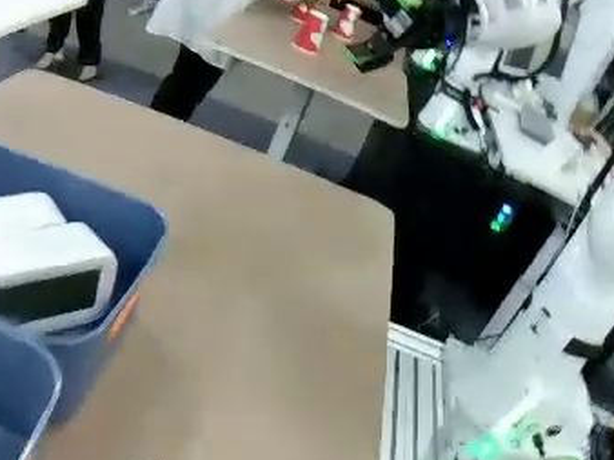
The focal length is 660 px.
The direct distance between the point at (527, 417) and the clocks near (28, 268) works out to 64.9cm.
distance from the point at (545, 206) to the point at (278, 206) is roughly 130.8cm
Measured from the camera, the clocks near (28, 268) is 43.9cm away.
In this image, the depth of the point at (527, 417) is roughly 80.7cm.
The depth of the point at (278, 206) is 83.3cm.
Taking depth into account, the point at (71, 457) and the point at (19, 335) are 10.6cm apart.
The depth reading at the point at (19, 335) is 37.3cm.
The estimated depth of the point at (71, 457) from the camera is 42.1cm.
